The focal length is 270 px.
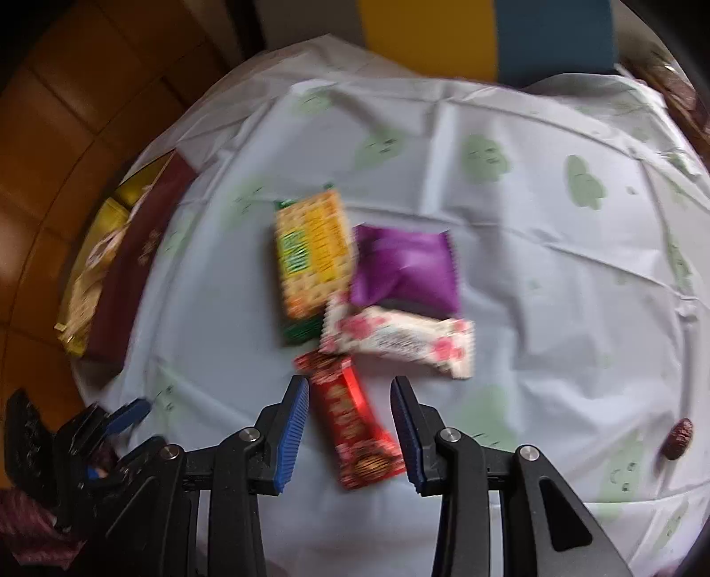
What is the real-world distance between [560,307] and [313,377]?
0.156 metres

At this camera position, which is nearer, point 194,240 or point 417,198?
point 417,198

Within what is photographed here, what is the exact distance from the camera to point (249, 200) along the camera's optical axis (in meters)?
0.228

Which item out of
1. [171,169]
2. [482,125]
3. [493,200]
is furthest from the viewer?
[171,169]

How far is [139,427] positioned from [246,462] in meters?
0.220

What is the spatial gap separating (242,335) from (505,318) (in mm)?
172

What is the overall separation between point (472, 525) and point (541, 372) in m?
0.119

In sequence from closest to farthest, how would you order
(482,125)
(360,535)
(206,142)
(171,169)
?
(360,535)
(482,125)
(171,169)
(206,142)

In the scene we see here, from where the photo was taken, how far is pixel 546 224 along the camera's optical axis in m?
0.151

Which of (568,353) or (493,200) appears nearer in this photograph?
(568,353)

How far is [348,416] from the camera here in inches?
5.14

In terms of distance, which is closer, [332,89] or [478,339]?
[478,339]

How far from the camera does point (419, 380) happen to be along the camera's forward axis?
143mm

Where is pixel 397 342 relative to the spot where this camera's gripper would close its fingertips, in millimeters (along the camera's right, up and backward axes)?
(24, 20, -9)

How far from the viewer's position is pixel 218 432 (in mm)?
160

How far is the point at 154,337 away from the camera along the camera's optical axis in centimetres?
20.4

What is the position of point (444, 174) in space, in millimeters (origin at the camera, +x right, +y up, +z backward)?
(74, 105, -184)

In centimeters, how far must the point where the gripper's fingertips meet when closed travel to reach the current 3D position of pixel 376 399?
2.6

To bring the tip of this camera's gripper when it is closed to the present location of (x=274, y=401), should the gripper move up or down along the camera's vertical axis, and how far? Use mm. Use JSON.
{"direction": "down", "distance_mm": 21}

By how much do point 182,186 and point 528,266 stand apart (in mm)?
367

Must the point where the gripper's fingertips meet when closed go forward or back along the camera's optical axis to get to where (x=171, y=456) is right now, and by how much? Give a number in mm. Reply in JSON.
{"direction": "back", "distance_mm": 69}

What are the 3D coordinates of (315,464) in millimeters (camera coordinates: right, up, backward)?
(-19, -89, -138)

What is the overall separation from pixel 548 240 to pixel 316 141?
0.227 m

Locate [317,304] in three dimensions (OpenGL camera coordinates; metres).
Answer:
(-0.018, 0.003, -0.155)

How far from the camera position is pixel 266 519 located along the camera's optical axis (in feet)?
0.429

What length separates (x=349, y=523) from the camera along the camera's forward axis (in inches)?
4.72

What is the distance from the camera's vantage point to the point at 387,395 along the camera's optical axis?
145 mm
